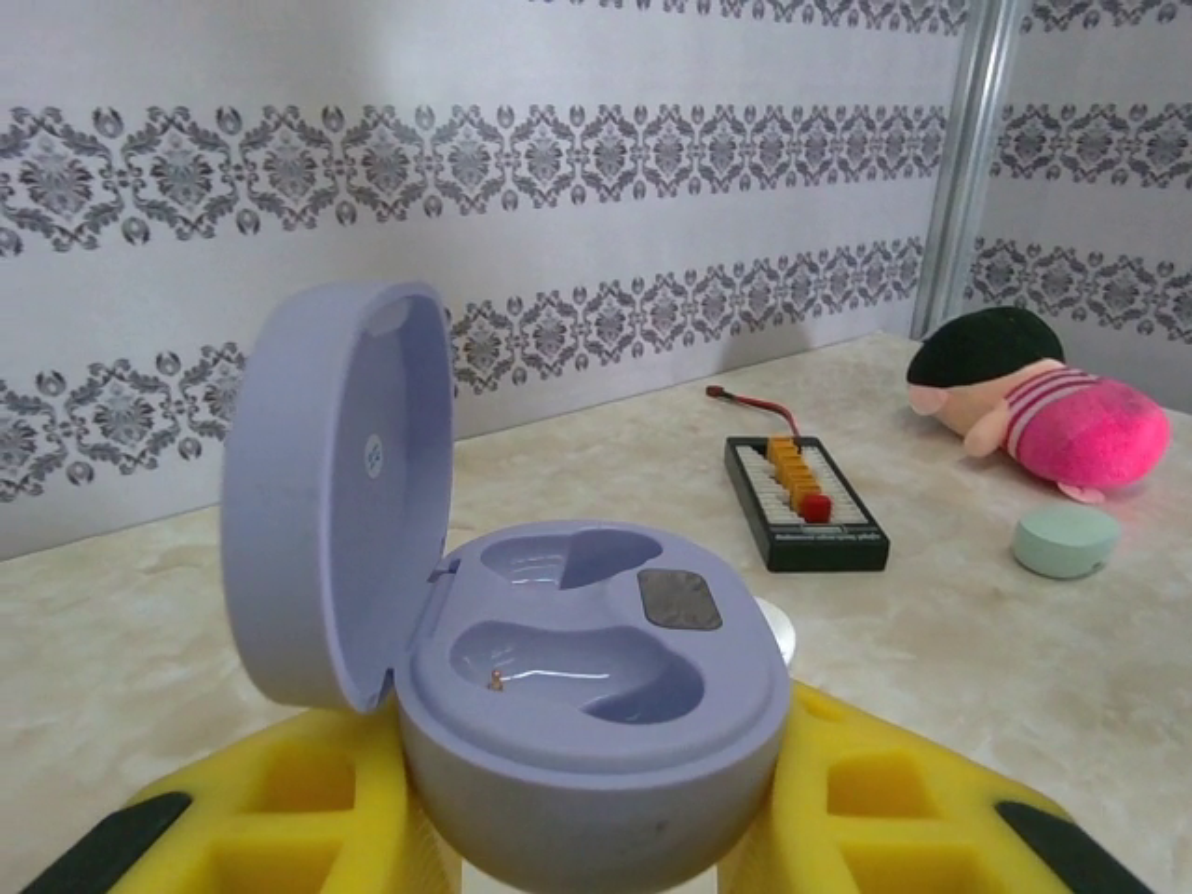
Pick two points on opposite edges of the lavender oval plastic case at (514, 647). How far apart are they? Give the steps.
True size: about 5.8 cm
Opposite edges: (240, 393), (731, 847)
Size in pixels = sqrt((731 - 240)^2 + (847 - 393)^2) = 669 px
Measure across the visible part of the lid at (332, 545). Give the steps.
True size: about 3.7 cm
Opposite edges: (321, 705), (351, 284)
Size in pixels = sqrt((351 - 321)^2 + (705 - 284)^2) = 422 px
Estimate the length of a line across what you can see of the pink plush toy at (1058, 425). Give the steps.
True size: about 16.8 cm
Opposite edges: (934, 334), (1135, 482)
Size in pixels = sqrt((1135 - 934)^2 + (482 - 334)^2) = 250 px
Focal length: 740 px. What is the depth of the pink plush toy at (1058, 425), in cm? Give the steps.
Distance = focal length * true size / size in pixels = 740 * 16.8 / 250 = 49.7 cm
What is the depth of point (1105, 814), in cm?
26.7
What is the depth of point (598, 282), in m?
0.596
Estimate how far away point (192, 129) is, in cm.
40.4
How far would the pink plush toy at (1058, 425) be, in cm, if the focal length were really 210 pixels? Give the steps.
Distance = focal length * true size / size in pixels = 210 * 16.8 / 250 = 14.1 cm
